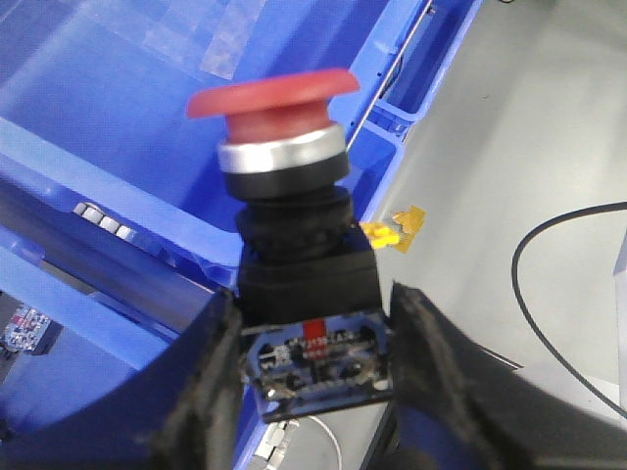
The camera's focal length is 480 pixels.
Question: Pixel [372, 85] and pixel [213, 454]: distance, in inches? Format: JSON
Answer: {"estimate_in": 8.6}

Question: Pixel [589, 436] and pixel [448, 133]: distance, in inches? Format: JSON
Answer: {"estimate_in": 52.3}

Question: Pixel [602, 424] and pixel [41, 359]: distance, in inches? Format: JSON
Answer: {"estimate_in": 14.5}

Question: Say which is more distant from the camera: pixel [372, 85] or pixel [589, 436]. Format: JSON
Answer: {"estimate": "pixel [372, 85]"}

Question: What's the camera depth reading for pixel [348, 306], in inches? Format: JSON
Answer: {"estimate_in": 4.6}

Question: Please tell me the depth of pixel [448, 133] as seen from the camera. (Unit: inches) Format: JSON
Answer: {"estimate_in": 52.2}

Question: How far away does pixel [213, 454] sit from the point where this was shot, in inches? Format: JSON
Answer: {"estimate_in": 3.6}

